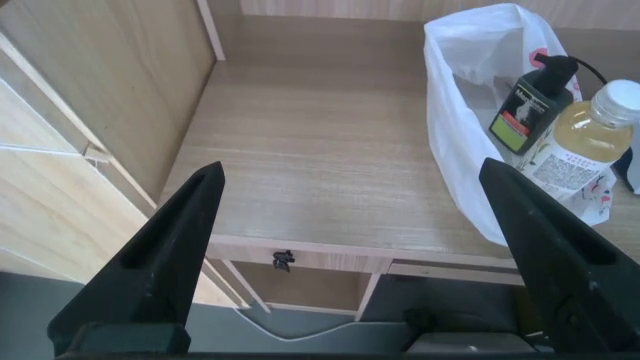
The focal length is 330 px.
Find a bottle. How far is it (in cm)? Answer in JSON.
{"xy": [583, 143], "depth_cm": 30.1}
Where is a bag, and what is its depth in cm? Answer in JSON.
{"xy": [485, 41], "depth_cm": 45.7}
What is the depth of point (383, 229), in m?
0.393
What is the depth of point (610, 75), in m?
0.546
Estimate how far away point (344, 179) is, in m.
0.432
